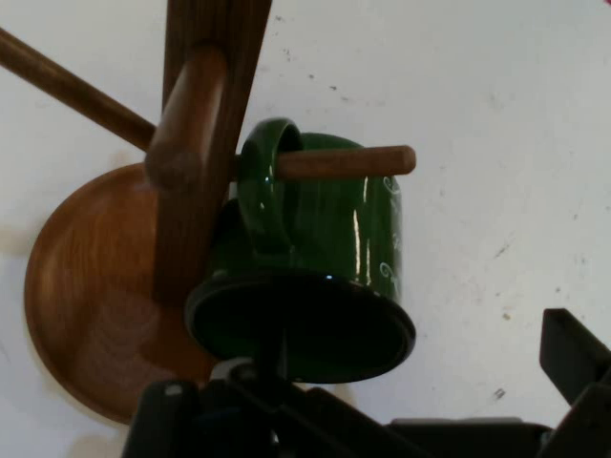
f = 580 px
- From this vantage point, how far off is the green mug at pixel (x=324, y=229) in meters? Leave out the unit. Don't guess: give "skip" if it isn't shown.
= 0.217
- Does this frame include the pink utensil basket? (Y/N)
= N
